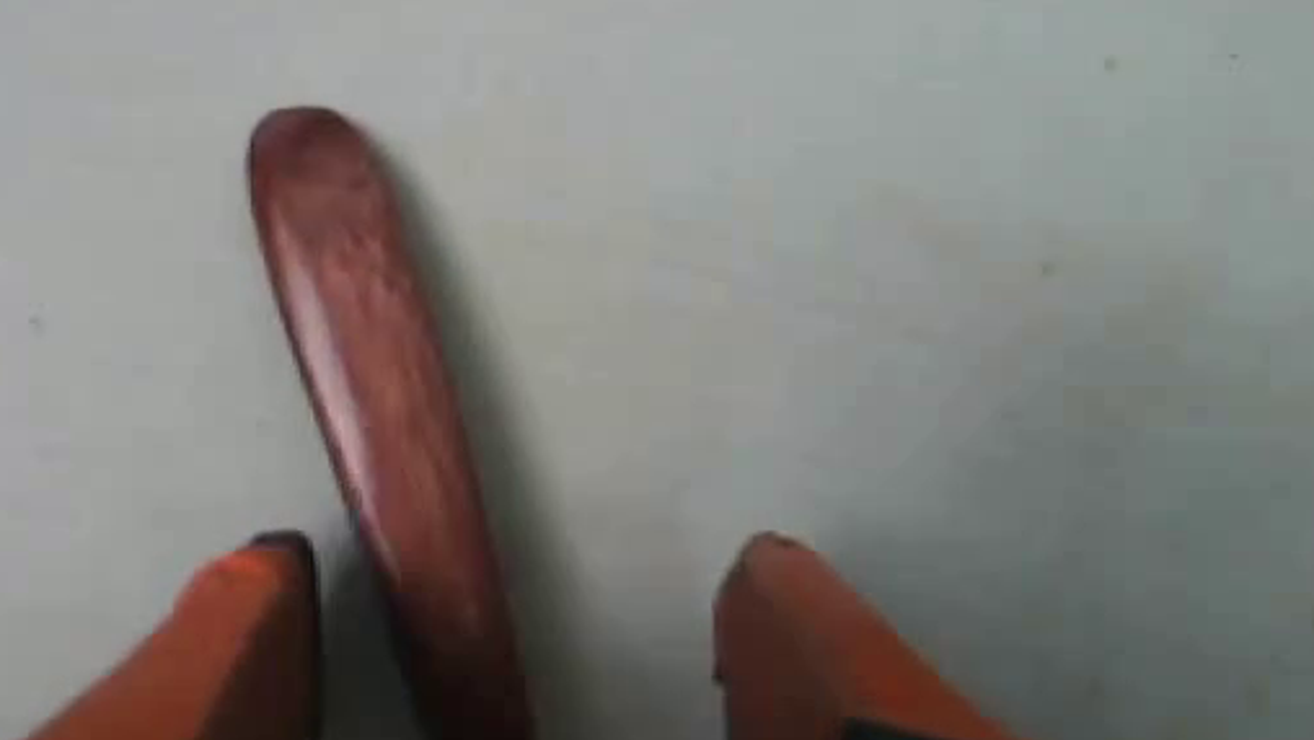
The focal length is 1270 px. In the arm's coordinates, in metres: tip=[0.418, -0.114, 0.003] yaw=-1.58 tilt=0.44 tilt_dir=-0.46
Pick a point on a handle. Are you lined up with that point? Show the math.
Handle: pixel (384, 399)
Going straight down, the gripper lands at: (532, 619)
Gap right in the image ~ -0.014 m
Gap up in the image ~ 0.021 m
Image right, in the arm's axes = (cos(yaw), sin(yaw)) = (cos(-1.58), sin(-1.58)) = (-0.009, -1.000)
Image up, in the arm's axes = (-sin(yaw), cos(yaw)) = (1.000, -0.009)
Move = gap right * image right + gap up * image up = -0.014 * (-0.009, -1.000) + 0.021 * (1.000, -0.009) = (0.021, 0.014) m
Target = tip + move = (0.418, -0.114) + (0.021, 0.014) = (0.439, -0.100) m
Distance to move = sqrt(0.021**2 + 0.014**2) = 0.025 m
Lined up (within 0.02 m)? 0.025 >= 0.02, so no
